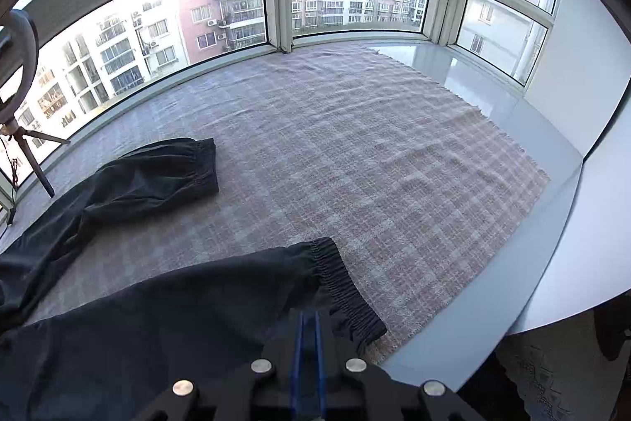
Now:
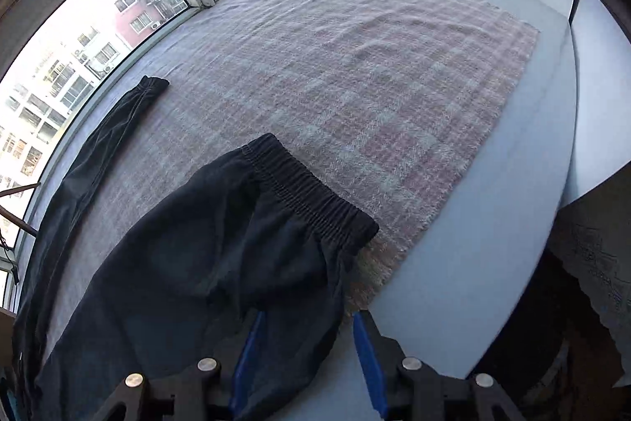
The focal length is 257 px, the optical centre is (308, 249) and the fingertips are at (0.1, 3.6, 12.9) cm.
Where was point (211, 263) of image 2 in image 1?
[267, 323]
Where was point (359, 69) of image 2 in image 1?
[401, 200]
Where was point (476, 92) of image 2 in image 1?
[475, 243]
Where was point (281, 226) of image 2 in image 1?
[329, 314]
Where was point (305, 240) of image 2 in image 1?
[343, 328]
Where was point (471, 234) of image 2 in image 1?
[437, 346]
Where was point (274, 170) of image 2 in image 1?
[331, 271]
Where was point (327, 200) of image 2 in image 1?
[362, 306]
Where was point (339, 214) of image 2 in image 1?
[368, 317]
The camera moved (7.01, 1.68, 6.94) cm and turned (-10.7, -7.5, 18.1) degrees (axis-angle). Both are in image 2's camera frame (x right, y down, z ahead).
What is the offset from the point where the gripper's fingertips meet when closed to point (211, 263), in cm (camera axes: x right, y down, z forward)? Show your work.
Match in image 1: (267, 323)
Lens distortion: small
With the camera's turn undone = (267, 323) rotated by (10.7, 7.5, -18.1) degrees = (318, 277)
Shift in x = 318 - 211 = 107 px
Pixels from centre = 318 - 308 = 10 px
Depth = (focal length * move right - pixels from centre * move ahead) / shift = (257 * 7.01 - 10 * 6.94) / 107 = (1801.57 - 69.4) / 107 = 1732.17 / 107 = 16.2 cm
Right of the camera ≈ -6.4 cm
Down from the camera ≈ 0.9 cm
From the fingertips = (right, down, depth) - fingertips = (-6.4, 0.9, 16.2) - (0.1, 3.6, 12.9) = (-6.5, -2.7, 3.3) cm
Between the fingers? no
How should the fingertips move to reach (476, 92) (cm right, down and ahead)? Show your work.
Match in image 1: (475, 243)
Lens distortion: too large to triangulate
Depth by eye ≈ 15.7 cm
Right of the camera ≈ 14.7 cm
Down from the camera ≈ -13.7 cm
From the fingertips = (right, down, depth) - fingertips = (14.7, -13.7, 15.7) - (0.1, 3.6, 12.9) = (14.6, -17.3, 2.8) cm
Between the fingers? no
